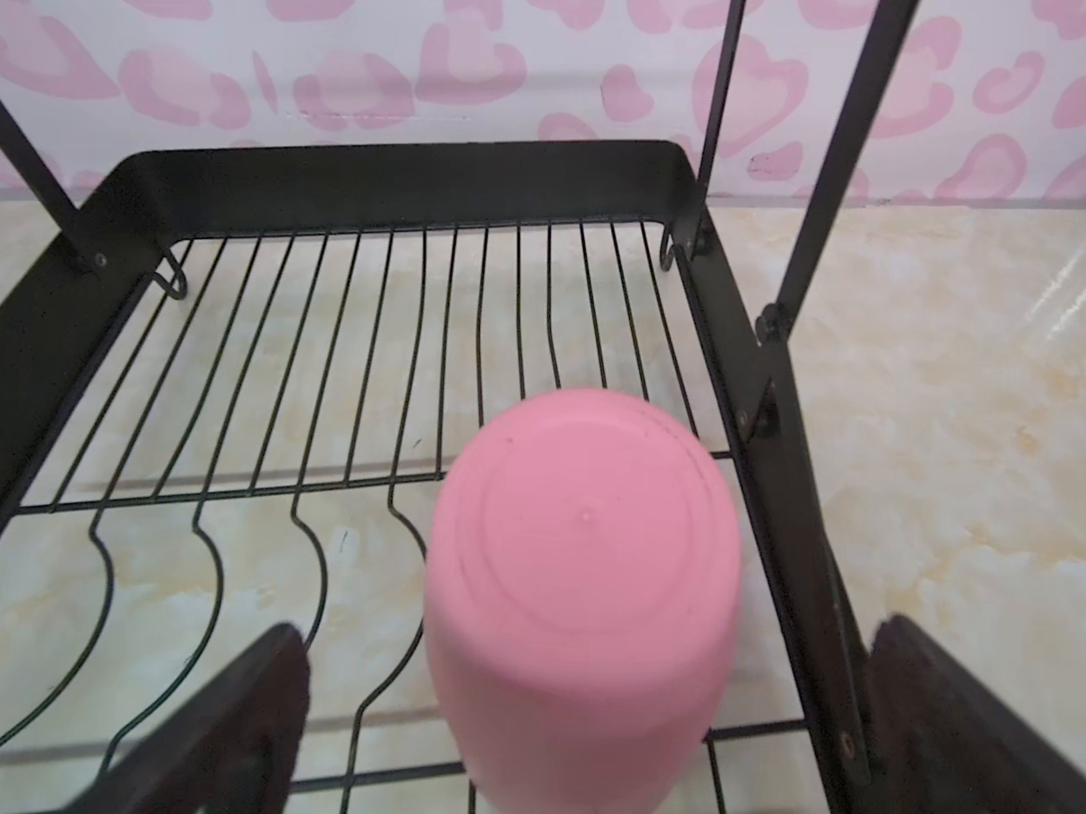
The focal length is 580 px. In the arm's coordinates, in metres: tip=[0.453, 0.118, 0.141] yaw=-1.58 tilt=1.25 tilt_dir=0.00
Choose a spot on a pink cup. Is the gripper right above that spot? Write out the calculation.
Pink cup: at (586, 527)
Where the gripper would land: (578, 658)
Offset right in the image: about 0.002 m
Offset up in the image: about 0.021 m
Image right, in the arm's axes = (cos(yaw), sin(yaw)) = (cos(-1.58), sin(-1.58)) = (-0.009, -1.000)
Image up, in the arm's axes = (-sin(yaw), cos(yaw)) = (1.000, -0.009)
Move = offset right * image right + offset up * image up = 0.002 * (-0.009, -1.000) + 0.021 * (1.000, -0.009) = (0.021, -0.002) m
Goal = tip + move = (0.453, 0.118) + (0.021, -0.002) = (0.474, 0.116) m
Distance to move = sqrt(0.021^2 + (-0.002)^2) = 0.021 m
Lined up (within 0.02 m)? 0.021 >= 0.02, so no
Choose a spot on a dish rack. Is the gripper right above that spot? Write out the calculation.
Dish rack: at (307, 241)
Where the gripper would land: (578, 658)
Offset right in the image: about -0.157 m
Offset up in the image: about 0.240 m
Image right, in the arm's axes = (cos(yaw), sin(yaw)) = (cos(-1.58), sin(-1.58)) = (-0.009, -1.000)
Image up, in the arm's axes = (-sin(yaw), cos(yaw)) = (1.000, -0.009)
Move = offset right * image right + offset up * image up = -0.157 * (-0.009, -1.000) + 0.240 * (1.000, -0.009) = (0.241, 0.155) m
Goal = tip + move = (0.453, 0.118) + (0.241, 0.155) = (0.694, 0.273) m
Distance to move = sqrt(0.241^2 + 0.155^2) = 0.287 m
Lined up (within 0.02 m)? 0.287 >= 0.02, so no
